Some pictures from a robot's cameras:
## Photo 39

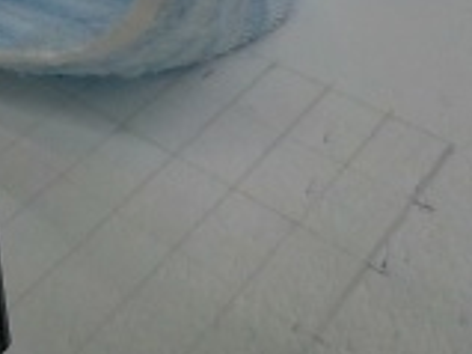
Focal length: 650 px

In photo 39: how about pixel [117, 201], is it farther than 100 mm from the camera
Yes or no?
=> Yes
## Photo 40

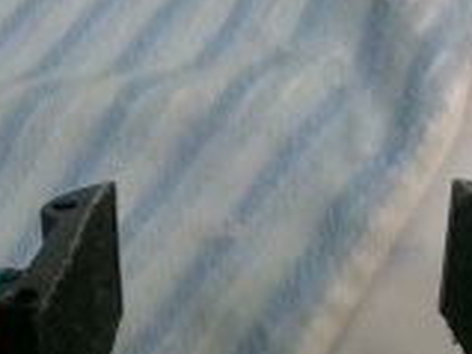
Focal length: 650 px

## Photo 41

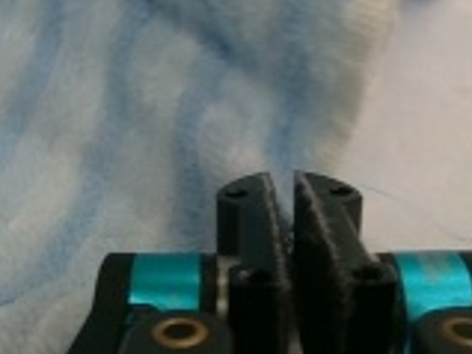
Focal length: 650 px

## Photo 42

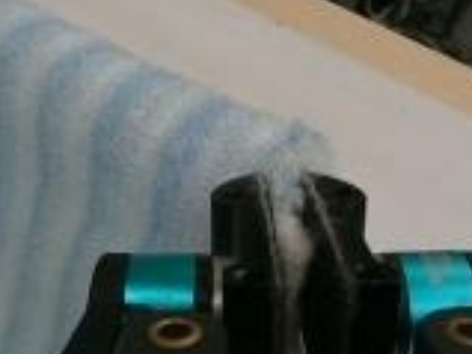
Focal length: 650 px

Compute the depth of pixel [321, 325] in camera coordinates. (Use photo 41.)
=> Approximately 83 mm
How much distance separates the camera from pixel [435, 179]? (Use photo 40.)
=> Approximately 144 mm
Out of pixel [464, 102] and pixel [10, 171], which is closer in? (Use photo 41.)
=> Pixel [10, 171]
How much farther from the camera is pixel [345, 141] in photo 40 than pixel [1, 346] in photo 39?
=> 53 mm
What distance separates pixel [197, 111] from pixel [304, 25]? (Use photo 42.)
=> Approximately 242 mm
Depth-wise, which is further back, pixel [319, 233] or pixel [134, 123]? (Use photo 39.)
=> Pixel [134, 123]
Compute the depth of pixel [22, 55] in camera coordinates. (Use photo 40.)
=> Approximately 172 mm
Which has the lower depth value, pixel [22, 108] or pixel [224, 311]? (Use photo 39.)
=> Pixel [224, 311]
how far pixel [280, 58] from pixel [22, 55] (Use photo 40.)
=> Approximately 69 mm
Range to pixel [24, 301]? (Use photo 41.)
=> Approximately 94 mm
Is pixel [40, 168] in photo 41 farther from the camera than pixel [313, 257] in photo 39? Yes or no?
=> No
